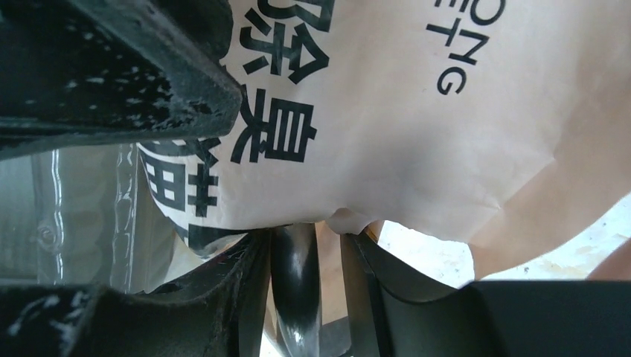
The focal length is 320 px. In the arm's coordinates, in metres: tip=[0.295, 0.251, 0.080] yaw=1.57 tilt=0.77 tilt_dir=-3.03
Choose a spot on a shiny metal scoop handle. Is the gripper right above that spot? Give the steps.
Shiny metal scoop handle: pixel (295, 243)
Going straight down, the gripper lands at: (307, 224)
Error right in the picture ≈ 0.000 m
Error up in the picture ≈ 0.001 m
Picture right, in the arm's axes = (cos(yaw), sin(yaw)) = (cos(1.57), sin(1.57)) = (0.001, 1.000)
Picture up, in the arm's axes = (-sin(yaw), cos(yaw)) = (-1.000, 0.001)
Move = error right · picture right + error up · picture up = 0.000 · (0.001, 1.000) + 0.001 · (-1.000, 0.001) = (-0.001, 0.000) m
New position = tip + move = (0.295, 0.251) + (-0.001, 0.000) = (0.294, 0.251) m
Length of the move = √((-0.001)² + 0.000²) = 0.001 m
Lined up (within 0.02 m)? 0.001 < 0.02, so yes
